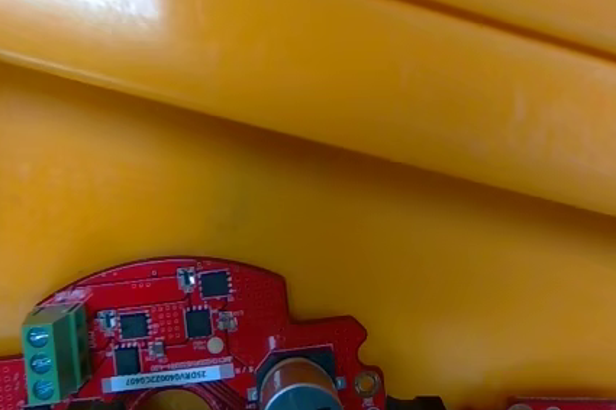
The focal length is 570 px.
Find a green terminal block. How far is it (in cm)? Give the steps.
Pixel: (54, 351)
Opposite edges: (51, 305), (62, 401)
Apparent span = sqrt((62 - 51)**2 + (401 - 305)**2) = 97 px
Physical span ~ 1.9 cm
Distance from the camera = focal length * physical span / apparent span = 570 * 1.9 / 97 = 11.2 cm
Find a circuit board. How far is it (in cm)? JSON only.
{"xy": [218, 336], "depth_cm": 12.3}
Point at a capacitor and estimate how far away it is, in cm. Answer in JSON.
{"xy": [300, 409], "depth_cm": 10.7}
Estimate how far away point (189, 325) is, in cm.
12.1
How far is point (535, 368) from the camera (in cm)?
13.0
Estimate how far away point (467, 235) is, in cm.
12.4
